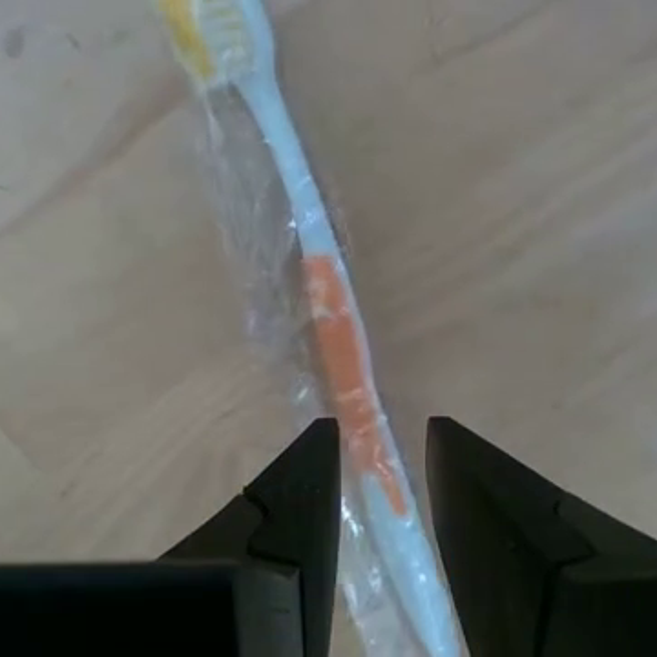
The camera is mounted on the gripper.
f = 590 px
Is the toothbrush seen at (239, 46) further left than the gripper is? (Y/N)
Y

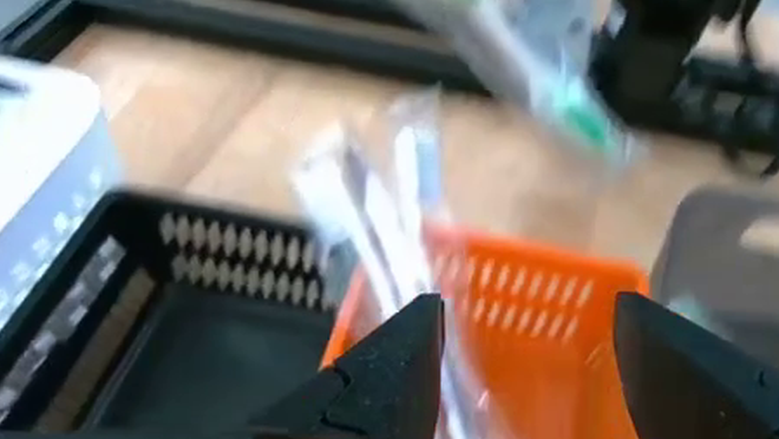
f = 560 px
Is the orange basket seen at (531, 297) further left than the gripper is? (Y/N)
N

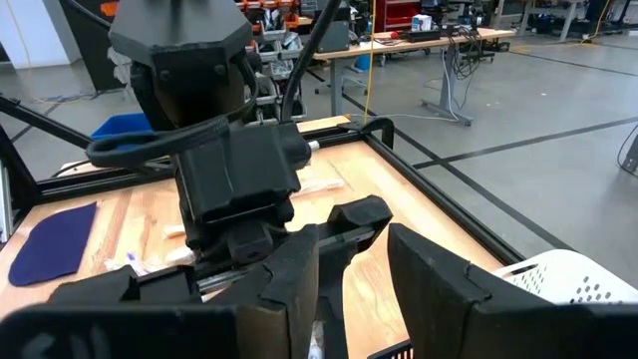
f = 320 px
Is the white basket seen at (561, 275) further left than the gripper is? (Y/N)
N

